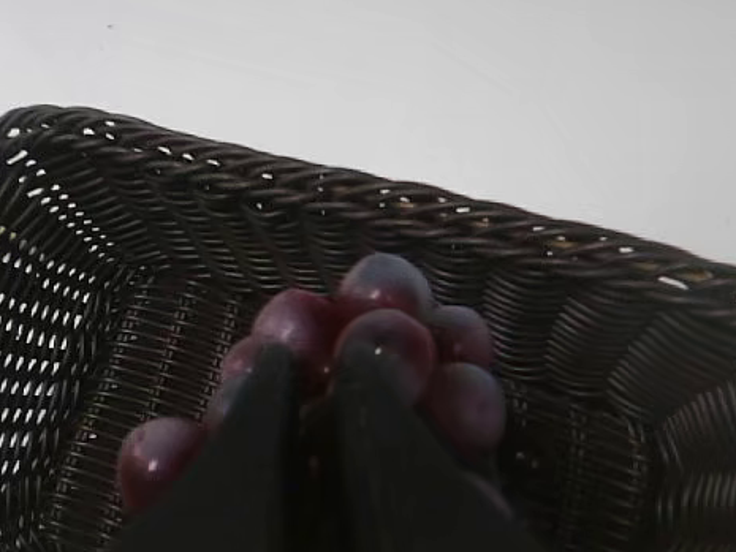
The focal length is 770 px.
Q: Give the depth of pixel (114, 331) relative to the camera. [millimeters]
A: 336 mm
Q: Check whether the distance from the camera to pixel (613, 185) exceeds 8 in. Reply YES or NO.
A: YES
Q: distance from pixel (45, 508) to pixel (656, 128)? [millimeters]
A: 291 mm
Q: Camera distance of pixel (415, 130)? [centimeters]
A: 34.4 cm
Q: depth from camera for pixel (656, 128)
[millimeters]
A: 311 mm
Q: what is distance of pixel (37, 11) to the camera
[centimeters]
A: 43.7 cm
